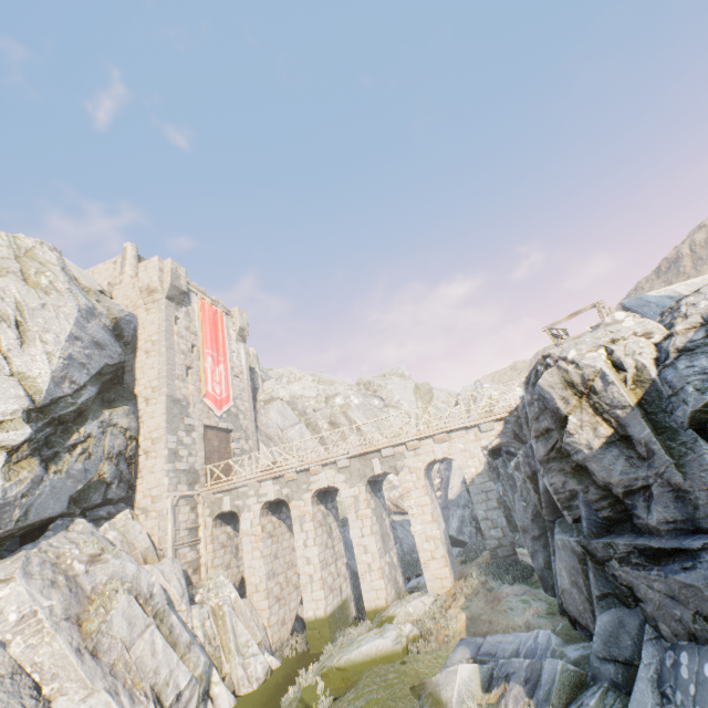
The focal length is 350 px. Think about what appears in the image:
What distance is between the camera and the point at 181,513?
18.6m

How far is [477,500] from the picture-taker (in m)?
16.0

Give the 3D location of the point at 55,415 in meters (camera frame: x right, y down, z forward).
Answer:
(-11.89, 2.45, 14.12)

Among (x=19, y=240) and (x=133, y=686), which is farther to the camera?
(x=19, y=240)

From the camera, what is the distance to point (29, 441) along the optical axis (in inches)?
496

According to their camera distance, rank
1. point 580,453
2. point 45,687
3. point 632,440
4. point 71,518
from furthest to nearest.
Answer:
1. point 71,518
2. point 45,687
3. point 580,453
4. point 632,440

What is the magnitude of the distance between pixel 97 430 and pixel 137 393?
15.3ft

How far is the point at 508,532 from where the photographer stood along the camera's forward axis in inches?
603

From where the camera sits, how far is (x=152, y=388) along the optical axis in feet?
67.2

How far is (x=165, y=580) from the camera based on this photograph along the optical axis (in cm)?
1505

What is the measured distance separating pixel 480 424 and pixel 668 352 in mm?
10317

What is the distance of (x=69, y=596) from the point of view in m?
11.5

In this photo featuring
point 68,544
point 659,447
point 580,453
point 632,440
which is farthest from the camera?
point 68,544

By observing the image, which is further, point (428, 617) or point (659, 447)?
point (428, 617)

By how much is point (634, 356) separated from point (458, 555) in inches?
755

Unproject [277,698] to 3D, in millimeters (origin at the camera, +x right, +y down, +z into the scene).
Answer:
(-2859, 12814, 13164)

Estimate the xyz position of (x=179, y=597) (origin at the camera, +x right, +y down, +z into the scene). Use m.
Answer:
(-7.38, 10.34, 15.00)

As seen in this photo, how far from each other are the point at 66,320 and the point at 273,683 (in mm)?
17621

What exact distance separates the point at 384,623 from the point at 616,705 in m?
9.62

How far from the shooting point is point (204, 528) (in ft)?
63.8

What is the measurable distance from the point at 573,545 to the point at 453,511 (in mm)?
20427

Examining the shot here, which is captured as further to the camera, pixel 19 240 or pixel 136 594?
pixel 19 240

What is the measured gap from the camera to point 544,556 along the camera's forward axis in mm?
11805
